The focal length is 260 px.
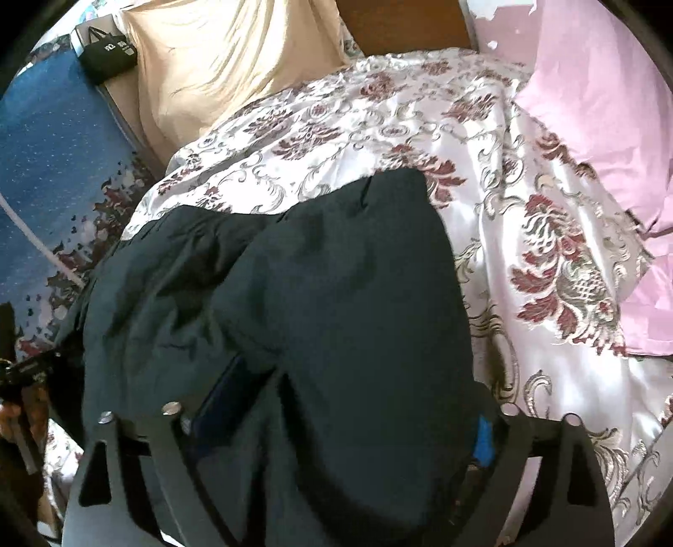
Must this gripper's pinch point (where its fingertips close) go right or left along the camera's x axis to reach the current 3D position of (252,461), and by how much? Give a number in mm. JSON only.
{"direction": "left", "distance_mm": 46}

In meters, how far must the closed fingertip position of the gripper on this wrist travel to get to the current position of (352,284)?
0.039

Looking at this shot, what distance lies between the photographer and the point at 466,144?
35.3 centimetres

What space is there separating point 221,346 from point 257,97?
114.4cm

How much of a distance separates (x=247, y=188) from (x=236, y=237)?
1.032ft

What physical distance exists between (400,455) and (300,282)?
0.104m

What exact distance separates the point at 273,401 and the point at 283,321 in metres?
0.044

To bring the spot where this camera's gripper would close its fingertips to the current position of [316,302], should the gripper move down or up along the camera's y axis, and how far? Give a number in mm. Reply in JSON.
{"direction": "up", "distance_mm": 27}

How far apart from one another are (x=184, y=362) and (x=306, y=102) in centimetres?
80.4

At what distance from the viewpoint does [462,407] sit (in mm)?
97

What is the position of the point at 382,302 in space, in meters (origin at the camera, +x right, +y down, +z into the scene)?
(0.023, 0.009, 0.130)

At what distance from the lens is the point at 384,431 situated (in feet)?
0.330

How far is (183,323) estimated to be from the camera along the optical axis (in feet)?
0.499

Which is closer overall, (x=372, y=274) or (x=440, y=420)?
(x=440, y=420)

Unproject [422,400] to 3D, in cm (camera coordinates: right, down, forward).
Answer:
(3.7, 5.1, 10.3)

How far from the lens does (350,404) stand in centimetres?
11.2

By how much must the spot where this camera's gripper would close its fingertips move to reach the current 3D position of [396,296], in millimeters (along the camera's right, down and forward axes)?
(29, -31, 2)

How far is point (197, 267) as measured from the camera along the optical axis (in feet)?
0.593

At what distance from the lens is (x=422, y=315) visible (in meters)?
0.124

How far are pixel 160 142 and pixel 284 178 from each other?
1.203 m

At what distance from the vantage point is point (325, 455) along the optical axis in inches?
4.07

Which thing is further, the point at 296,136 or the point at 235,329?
the point at 296,136

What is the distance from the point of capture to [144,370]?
13.8 centimetres

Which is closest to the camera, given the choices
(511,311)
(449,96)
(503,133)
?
(511,311)

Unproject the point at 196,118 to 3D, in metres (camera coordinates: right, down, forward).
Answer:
(-0.682, -0.804, 0.915)

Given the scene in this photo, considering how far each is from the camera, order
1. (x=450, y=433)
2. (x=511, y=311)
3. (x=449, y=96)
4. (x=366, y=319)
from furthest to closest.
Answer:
(x=449, y=96)
(x=511, y=311)
(x=366, y=319)
(x=450, y=433)

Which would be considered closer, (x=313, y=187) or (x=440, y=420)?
(x=440, y=420)
